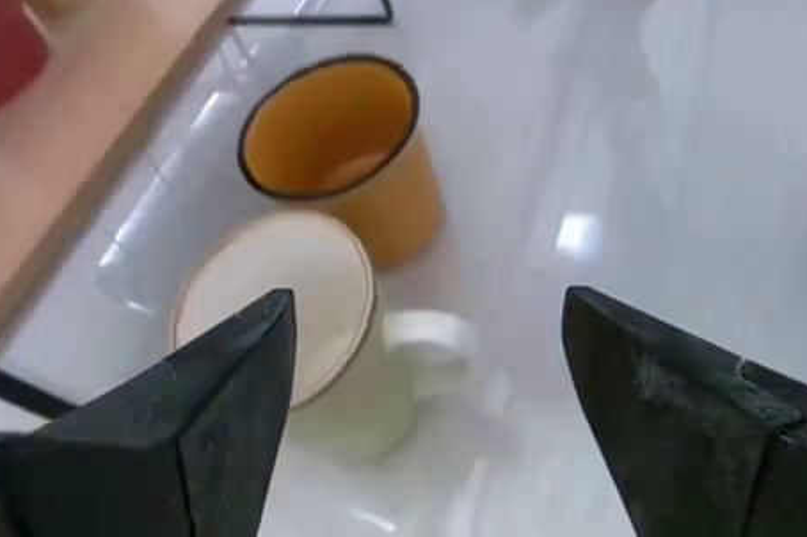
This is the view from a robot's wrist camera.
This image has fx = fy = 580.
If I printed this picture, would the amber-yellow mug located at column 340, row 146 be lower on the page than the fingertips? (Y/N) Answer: N.
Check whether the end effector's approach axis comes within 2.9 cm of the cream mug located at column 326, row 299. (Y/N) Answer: N
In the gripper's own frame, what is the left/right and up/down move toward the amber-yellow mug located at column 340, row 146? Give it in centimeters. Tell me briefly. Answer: Go 3.9 cm to the left and 3.3 cm down.
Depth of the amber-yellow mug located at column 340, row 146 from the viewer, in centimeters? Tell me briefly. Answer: Around 40.8 cm.
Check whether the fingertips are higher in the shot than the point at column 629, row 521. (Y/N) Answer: Y.
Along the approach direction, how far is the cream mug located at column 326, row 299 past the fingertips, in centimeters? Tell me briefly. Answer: Something like 12.0 cm.
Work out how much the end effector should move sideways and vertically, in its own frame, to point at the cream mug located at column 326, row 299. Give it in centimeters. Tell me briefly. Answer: Shift 3.3 cm to the left and 5.8 cm down.
